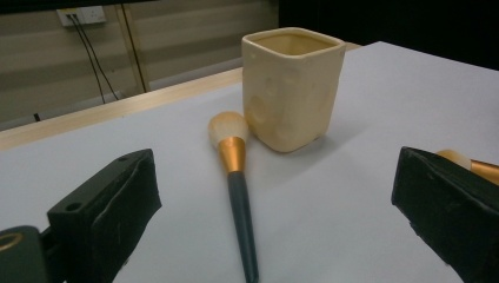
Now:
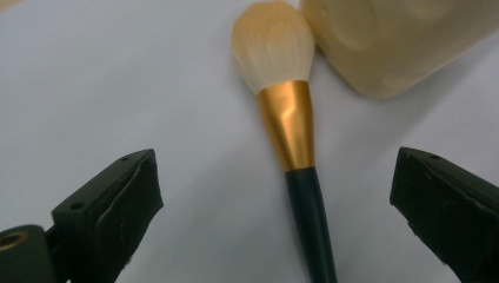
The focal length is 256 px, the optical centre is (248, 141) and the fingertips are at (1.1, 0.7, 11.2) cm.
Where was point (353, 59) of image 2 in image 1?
[265, 128]
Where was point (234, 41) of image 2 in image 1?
[209, 126]
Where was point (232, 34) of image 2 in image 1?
[208, 125]
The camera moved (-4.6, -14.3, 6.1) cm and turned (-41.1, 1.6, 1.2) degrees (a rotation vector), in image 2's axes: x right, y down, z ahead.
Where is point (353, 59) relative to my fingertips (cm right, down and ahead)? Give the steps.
Same point in image 1: (265, 128)
Lens distortion: small
With the camera's turn undone = (265, 128) rotated by (41.1, -1.6, -1.2) degrees = (260, -107)
Disparity in y = -107 - 59 = -166 px
Pixels from centre = -107 - 141 = -248 px
Depth = (focal length * move down - pixels from centre * move ahead) / disparity = (256 * (-14.3) - (-248) * 6.1) / (-166) = (-3660.8 - (-1512.8)) / (-166) = -2148 / (-166) = 12.9 cm
Right of the camera = (x - centre x) * depth / focal length = (353 - 248) * 12.9 / 256 = 5.3 cm
Down from the camera = (y - centre y) * depth / focal length = (59 - 141) * 12.9 / 256 = -4.1 cm
Offset = (right, down, depth) - fingertips = (5.3, -4.1, 12.9) - (1.1, 0.7, 11.2) = (4.2, -4.8, 1.7) cm
Between the fingers? no
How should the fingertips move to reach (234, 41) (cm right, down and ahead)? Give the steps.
Same point in image 1: (209, 126)
Lens distortion: small
With the camera's turn undone = (209, 126) rotated by (41.1, -1.6, -1.2) degrees = (181, -110)
Disparity in y = -110 - 41 = -151 px
Pixels from centre = -110 - 141 = -251 px
Depth = (focal length * move down - pixels from centre * move ahead) / disparity = (256 * (-14.3) - (-251) * 6.1) / (-151) = (-3660.8 - (-1531.1)) / (-151) = -2129.7 / (-151) = 14.1 cm
Right of the camera = (x - centre x) * depth / focal length = (234 - 248) * 14.1 / 256 = -0.8 cm
Down from the camera = (y - centre y) * depth / focal length = (41 - 141) * 14.1 / 256 = -5.5 cm
Offset = (right, down, depth) - fingertips = (-0.8, -5.5, 14.1) - (1.1, 0.7, 11.2) = (-1.9, -6.2, 2.9) cm
Between the fingers? no
